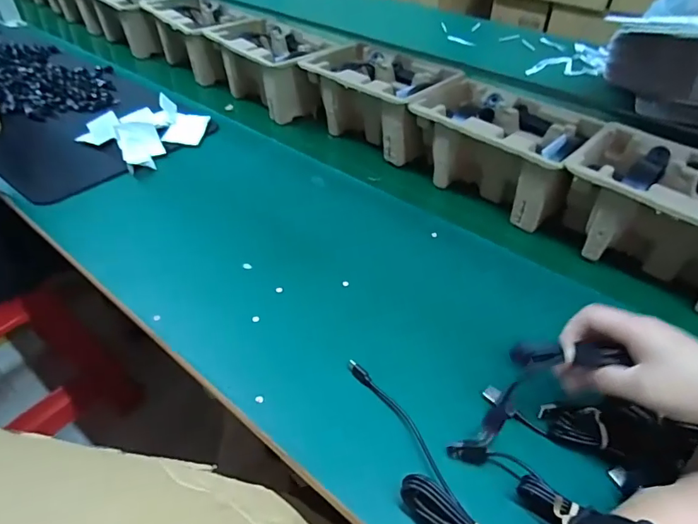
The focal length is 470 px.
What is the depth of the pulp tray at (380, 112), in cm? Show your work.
Endpoints: (298, 61), (462, 75)
Real size ~ 26.4 cm
Apparent size = sqrt((462 - 298)**2 + (75 - 61)**2) = 165 px
Depth = focal length * real size / apparent size = 470 * 26.4 / 165 = 75.2 cm
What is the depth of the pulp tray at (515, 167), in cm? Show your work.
Endpoints: (408, 106), (569, 186)
Real size ~ 24.7 cm
Apparent size = sqrt((569 - 408)**2 + (186 - 106)**2) = 180 px
Depth = focal length * real size / apparent size = 470 * 24.7 / 180 = 64.5 cm
